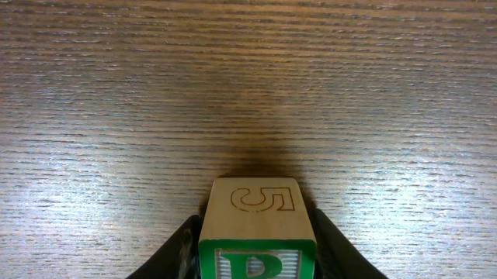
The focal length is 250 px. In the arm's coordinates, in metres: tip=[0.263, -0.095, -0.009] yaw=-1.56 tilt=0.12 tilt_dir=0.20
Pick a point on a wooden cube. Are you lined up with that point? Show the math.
Wooden cube: pixel (256, 209)
Going straight down, the gripper lands at: (245, 229)
Offset right in the picture ≈ 0.004 m
Offset up in the picture ≈ 0.017 m
Picture right, in the arm's axes = (cos(yaw), sin(yaw)) = (cos(-1.56), sin(-1.56)) = (0.011, -1.000)
Picture up, in the arm's axes = (-sin(yaw), cos(yaw)) = (1.000, 0.011)
Move = offset right × picture right + offset up × picture up = 0.004 × (0.011, -1.000) + 0.017 × (1.000, 0.011) = (0.017, -0.004) m
Target = tip + move = (0.263, -0.095) + (0.017, -0.004) = (0.280, -0.099) m
Distance to move = √(0.017² + (-0.004)²) = 0.017 m
Lined up (within 0.02 m)? 0.017 < 0.02, so yes
